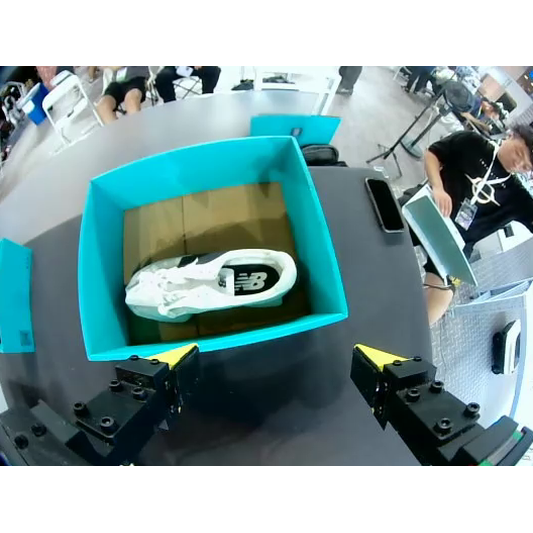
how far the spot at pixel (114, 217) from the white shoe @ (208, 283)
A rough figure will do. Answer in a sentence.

The distance from the spot at pixel (114, 217) to the white shoe @ (208, 283) is 27 cm.

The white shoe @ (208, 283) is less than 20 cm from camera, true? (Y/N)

N

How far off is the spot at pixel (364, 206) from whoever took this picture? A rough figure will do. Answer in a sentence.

Looking through the camera, the spot at pixel (364, 206) is about 46 cm away.

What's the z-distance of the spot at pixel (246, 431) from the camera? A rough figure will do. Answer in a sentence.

Looking through the camera, the spot at pixel (246, 431) is about 32 cm away.

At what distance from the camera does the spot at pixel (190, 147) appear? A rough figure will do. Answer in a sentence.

The estimated depth of the spot at pixel (190, 147) from the camera is 29 cm.

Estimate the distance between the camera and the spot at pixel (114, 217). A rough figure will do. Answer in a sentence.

From where the picture was taken, the spot at pixel (114, 217) is about 35 cm away.

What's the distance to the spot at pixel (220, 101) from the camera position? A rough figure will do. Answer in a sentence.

The spot at pixel (220, 101) is at a depth of 60 cm.

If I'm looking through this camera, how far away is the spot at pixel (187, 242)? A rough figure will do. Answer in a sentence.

The spot at pixel (187, 242) lies at roughly 39 cm from the camera.

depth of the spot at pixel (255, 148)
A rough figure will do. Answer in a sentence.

Relative to the camera, the spot at pixel (255, 148) sits at a depth of 33 cm.

